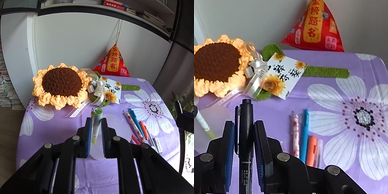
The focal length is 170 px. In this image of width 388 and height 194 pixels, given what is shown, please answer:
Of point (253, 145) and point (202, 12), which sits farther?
point (202, 12)

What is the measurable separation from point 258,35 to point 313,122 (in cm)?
49.1

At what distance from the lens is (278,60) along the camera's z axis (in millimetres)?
391

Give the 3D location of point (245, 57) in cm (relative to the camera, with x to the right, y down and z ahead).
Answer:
(-10.4, -9.2, 36.8)

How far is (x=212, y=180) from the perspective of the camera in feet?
0.220

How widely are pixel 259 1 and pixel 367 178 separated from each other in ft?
2.068

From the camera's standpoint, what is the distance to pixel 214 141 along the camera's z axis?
0.303 feet

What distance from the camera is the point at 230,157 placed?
0.083 metres

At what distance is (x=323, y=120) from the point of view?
1.060 feet

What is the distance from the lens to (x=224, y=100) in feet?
1.094

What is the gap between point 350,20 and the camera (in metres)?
0.580

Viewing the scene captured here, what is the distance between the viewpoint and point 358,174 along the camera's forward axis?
25.1 cm

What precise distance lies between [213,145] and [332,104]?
0.291 metres

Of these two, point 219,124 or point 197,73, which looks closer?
point 219,124

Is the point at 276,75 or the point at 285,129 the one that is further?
the point at 276,75

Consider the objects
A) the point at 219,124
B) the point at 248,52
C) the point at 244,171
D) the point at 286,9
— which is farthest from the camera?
the point at 286,9

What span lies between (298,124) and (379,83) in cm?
23.9

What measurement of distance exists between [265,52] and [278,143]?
34.8 cm

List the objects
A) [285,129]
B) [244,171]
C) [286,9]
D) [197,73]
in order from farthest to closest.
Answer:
[286,9] > [197,73] > [285,129] > [244,171]

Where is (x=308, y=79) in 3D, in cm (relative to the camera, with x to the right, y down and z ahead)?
(4.2, -4.0, 39.3)

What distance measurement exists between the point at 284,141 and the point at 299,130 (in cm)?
3.4

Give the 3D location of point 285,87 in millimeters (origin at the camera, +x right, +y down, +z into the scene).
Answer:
(-11, -21, 348)

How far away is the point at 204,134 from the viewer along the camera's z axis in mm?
206
